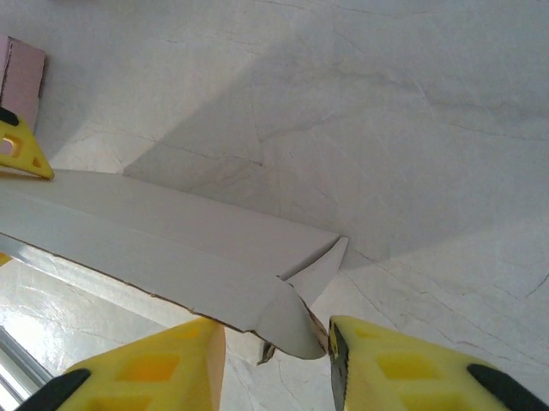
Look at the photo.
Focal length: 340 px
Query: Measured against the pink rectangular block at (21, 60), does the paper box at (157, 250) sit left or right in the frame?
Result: right
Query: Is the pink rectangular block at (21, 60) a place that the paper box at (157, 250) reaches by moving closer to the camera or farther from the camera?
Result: farther
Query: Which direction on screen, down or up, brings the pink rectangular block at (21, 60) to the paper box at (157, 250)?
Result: down
